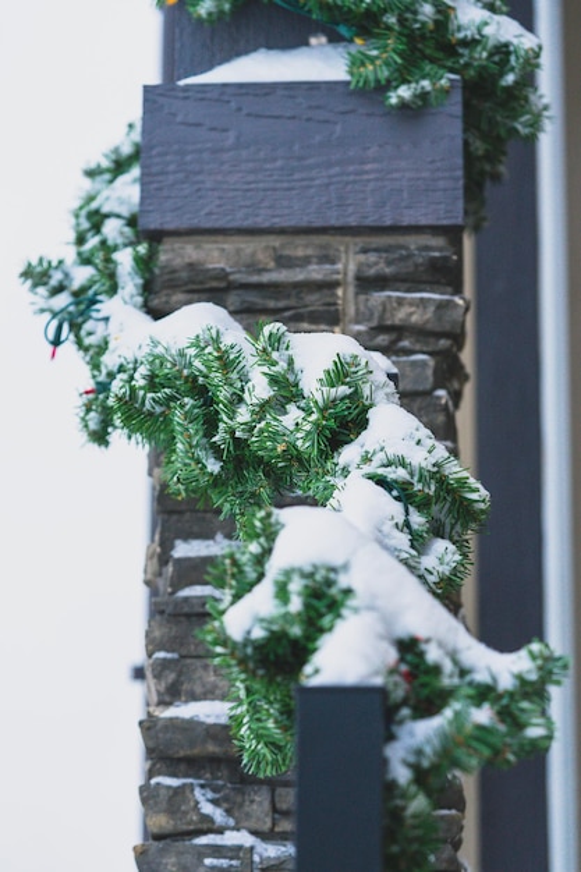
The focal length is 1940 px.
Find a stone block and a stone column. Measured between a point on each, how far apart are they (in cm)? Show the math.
Stone block: pixel (205, 807), depth ≈ 275.6 cm
Stone column: pixel (186, 535), depth ≈ 290.0 cm
Difference across the image ≈ 38.1 cm
Depth difference = 290.0 − 275.6 = 14.4 cm
Distance = √(difference across the image² + depth difference²) = √(38.1² + 14.4²) = 40.7 cm
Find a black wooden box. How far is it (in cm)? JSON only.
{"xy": [296, 159], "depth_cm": 297.1}
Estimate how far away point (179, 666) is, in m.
2.829
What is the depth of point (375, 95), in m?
2.973
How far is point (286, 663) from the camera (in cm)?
193.8
